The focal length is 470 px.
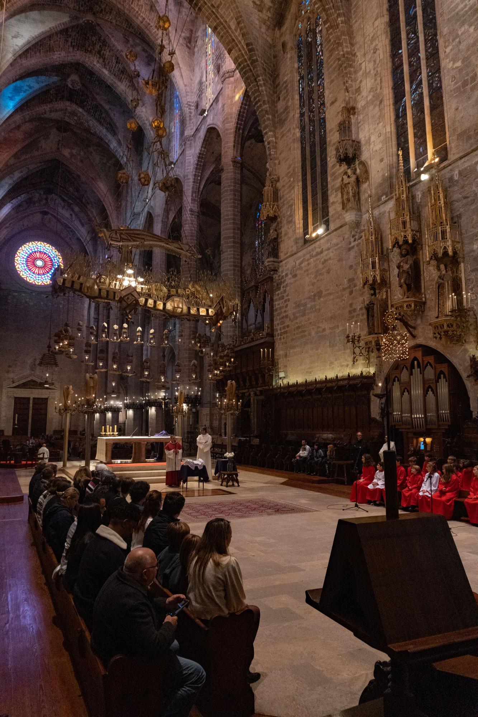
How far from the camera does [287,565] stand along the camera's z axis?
17.1 ft

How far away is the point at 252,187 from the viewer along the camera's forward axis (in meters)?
26.9

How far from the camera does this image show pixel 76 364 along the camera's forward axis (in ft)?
124

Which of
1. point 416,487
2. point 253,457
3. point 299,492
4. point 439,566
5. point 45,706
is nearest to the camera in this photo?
point 439,566

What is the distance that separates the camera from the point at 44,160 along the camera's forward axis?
33281mm

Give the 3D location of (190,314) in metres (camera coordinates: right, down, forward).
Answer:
(-1.37, -1.24, 13.45)

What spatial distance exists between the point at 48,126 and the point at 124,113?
5393 millimetres

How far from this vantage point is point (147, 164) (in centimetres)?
3098

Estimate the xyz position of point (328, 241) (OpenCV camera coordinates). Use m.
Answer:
(2.85, -3.72, 14.96)

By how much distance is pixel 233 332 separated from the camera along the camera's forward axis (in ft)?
67.2

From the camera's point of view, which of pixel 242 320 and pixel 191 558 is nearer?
pixel 191 558

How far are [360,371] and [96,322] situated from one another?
29902mm

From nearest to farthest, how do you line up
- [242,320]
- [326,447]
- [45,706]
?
[45,706] → [326,447] → [242,320]

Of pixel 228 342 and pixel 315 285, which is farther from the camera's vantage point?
pixel 228 342

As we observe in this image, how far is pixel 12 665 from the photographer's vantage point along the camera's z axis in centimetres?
307

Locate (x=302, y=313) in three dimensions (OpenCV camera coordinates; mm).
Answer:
(2216, -1563, 16359)

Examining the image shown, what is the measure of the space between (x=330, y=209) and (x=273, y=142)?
5.36 meters

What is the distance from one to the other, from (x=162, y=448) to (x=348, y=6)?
1568 centimetres

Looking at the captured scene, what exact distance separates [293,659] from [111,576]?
169 cm

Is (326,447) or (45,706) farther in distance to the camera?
(326,447)

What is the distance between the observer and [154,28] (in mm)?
22953

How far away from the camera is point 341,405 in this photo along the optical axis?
1402cm

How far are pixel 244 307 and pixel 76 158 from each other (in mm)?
21721
